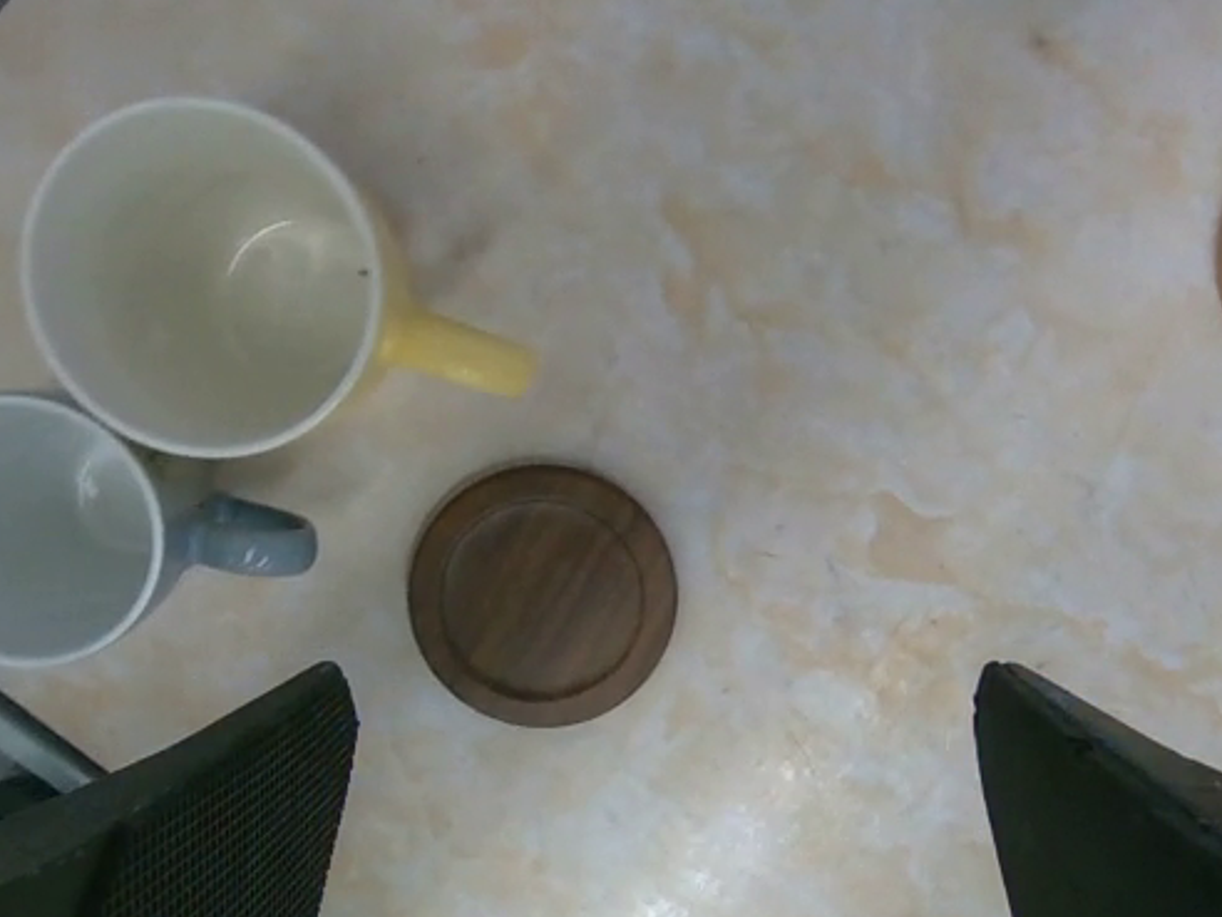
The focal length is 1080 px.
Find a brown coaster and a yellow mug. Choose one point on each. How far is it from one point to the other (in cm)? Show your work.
Brown coaster: pixel (540, 562), depth ≈ 36.0 cm
Yellow mug: pixel (209, 264), depth ≈ 33.7 cm
Difference in the image plane ≈ 13.9 cm
Depth difference = 36.0 − 33.7 = 2.3 cm
Straight-line distance = √(difference in the image plane² + depth difference²) = √(13.9² + 2.3²) = 14.1 cm
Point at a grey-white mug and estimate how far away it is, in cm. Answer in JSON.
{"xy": [43, 525], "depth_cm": 31.1}
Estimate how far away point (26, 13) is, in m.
0.321
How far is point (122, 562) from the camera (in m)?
0.325
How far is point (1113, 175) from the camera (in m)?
0.361
